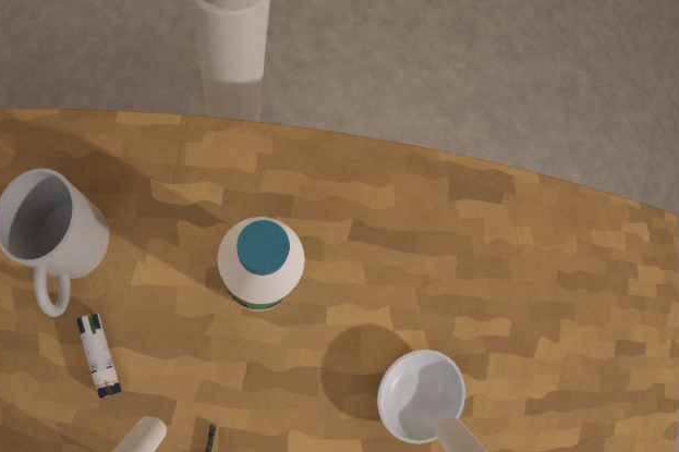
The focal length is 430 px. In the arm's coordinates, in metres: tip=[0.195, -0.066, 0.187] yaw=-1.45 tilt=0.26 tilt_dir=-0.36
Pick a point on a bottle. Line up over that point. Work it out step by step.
Bottle: pixel (263, 259)
Spot straight below the gripper: (269, 376)
Gap right in the picture ≈ -0.011 m
Gap up in the picture ≈ 0.077 m
Picture right, in the arm's axes = (cos(yaw), sin(yaw)) = (cos(-1.45), sin(-1.45)) = (0.121, -0.993)
Picture up, in the arm's axes = (-sin(yaw), cos(yaw)) = (0.993, 0.121)
Move = gap right × picture right + gap up × picture up = -0.011 × (0.121, -0.993) + 0.077 × (0.993, 0.121) = (0.075, 0.020) m
Goal = tip + move = (0.195, -0.066) + (0.075, 0.020) = (0.270, -0.046) m
Length of the move = √(0.075² + 0.020²) = 0.078 m
Lined up already (within 0.02 m)? 0.078 ≥ 0.02, so no
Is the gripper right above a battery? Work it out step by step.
Battery: pixel (98, 355)
Spot straight below the gripper: (269, 376)
Gap right in the picture ≈ -0.145 m
Gap up in the picture ≈ 0.013 m
Picture right, in the arm's axes = (cos(yaw), sin(yaw)) = (cos(-1.45), sin(-1.45)) = (0.121, -0.993)
Picture up, in the arm's axes = (-sin(yaw), cos(yaw)) = (0.993, 0.121)
Move = gap right × picture right + gap up × picture up = -0.145 × (0.121, -0.993) + 0.013 × (0.993, 0.121) = (-0.005, 0.146) m
Goal = tip + move = (0.195, -0.066) + (-0.005, 0.146) = (0.190, 0.080) m
Length of the move = √((-0.005)² + 0.146²) = 0.146 m
Lined up (within 0.02 m)? 0.146 ≥ 0.02, so no
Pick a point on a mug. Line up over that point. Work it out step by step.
Mug: pixel (44, 224)
Spot straight below the gripper: (269, 376)
Gap right in the picture ≈ -0.217 m
Gap up in the picture ≈ 0.127 m
Picture right, in the arm's axes = (cos(yaw), sin(yaw)) = (cos(-1.45), sin(-1.45)) = (0.121, -0.993)
Picture up, in the arm's axes = (-sin(yaw), cos(yaw)) = (0.993, 0.121)
Move = gap right × picture right + gap up × picture up = -0.217 × (0.121, -0.993) + 0.127 × (0.993, 0.121) = (0.100, 0.231) m
Goal = tip + move = (0.195, -0.066) + (0.100, 0.231) = (0.295, 0.165) m
Length of the move = √(0.100² + 0.231²) = 0.252 m
Lined up already (within 0.02 m)? 0.252 ≥ 0.02, so no
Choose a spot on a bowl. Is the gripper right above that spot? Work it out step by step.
Bowl: pixel (420, 395)
Spot straight below the gripper: (269, 376)
Gap right in the picture ≈ 0.136 m
Gap up in the picture ≈ -0.020 m
Picture right, in the arm's axes = (cos(yaw), sin(yaw)) = (cos(-1.45), sin(-1.45)) = (0.121, -0.993)
Picture up, in the arm's axes = (-sin(yaw), cos(yaw)) = (0.993, 0.121)
Move = gap right × picture right + gap up × picture up = 0.136 × (0.121, -0.993) + (-0.020) × (0.993, 0.121) = (-0.003, -0.137) m
Goal = tip + move = (0.195, -0.066) + (-0.003, -0.137) = (0.192, -0.203) m
Length of the move = √((-0.003)² + (-0.137)²) = 0.137 m
Lined up (within 0.02 m)? 0.137 ≥ 0.02, so no
